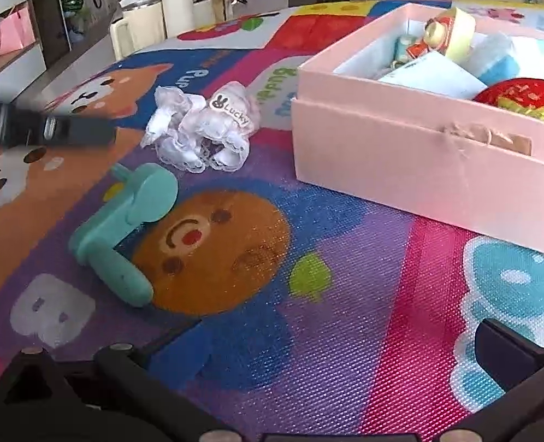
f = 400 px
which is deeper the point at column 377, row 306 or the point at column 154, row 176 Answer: The point at column 154, row 176
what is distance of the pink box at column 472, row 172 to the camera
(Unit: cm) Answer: 16.3 centimeters
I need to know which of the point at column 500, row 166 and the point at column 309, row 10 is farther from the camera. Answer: The point at column 309, row 10
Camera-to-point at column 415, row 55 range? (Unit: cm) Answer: 27.8 centimeters
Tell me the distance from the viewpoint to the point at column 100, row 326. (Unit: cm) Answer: 16.8 centimeters
